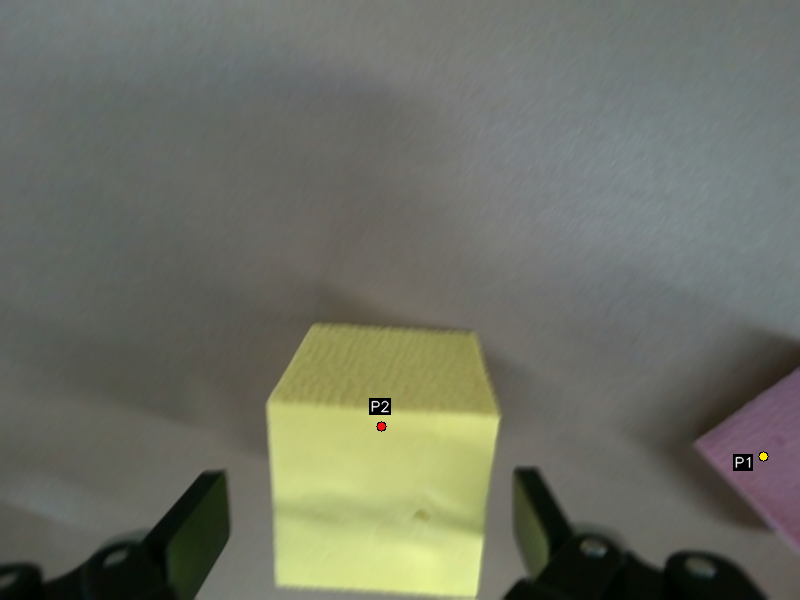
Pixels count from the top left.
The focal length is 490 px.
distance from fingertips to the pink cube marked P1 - 13.7 cm
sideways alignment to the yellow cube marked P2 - right: 0.5 cm
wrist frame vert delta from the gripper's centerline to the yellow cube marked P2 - up: 3.1 cm
